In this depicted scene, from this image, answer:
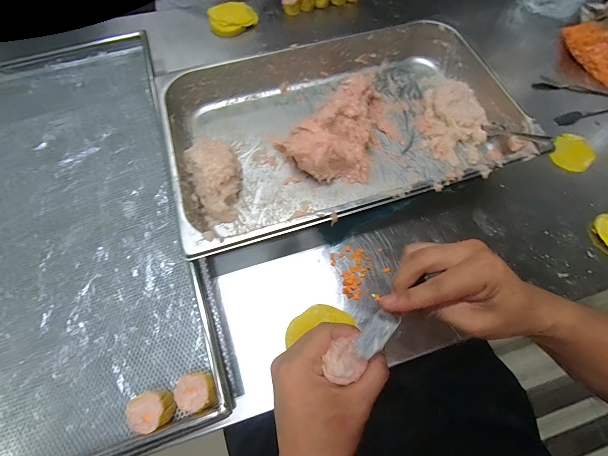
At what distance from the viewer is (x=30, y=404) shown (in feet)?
1.078

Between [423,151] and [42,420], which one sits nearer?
[42,420]

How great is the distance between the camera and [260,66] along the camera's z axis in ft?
1.626

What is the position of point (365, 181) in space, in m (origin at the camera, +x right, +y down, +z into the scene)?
(0.096, -0.073, 0.453)

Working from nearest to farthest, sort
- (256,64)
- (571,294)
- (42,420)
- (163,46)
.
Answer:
(42,420), (571,294), (256,64), (163,46)

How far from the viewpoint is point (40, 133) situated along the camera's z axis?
0.465 metres

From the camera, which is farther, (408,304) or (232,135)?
(232,135)

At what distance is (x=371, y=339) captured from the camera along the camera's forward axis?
0.217m

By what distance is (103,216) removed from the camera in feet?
1.343

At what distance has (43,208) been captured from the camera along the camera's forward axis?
419 millimetres

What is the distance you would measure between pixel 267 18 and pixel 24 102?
47.6 centimetres

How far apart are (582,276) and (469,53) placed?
0.388 meters

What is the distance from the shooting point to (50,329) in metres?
0.357

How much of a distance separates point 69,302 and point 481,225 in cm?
57.8

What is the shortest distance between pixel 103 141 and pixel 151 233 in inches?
7.55

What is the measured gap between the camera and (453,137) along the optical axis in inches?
18.63

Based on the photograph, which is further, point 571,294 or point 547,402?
point 547,402

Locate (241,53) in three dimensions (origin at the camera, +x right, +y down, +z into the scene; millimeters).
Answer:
(-127, -353, 590)

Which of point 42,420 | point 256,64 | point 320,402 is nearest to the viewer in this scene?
point 320,402

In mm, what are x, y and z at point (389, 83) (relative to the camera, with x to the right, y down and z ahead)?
(160, -271, 544)

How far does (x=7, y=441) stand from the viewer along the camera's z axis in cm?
31.8

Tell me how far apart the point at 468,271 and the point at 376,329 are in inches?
3.29

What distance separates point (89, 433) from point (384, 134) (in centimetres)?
55.8
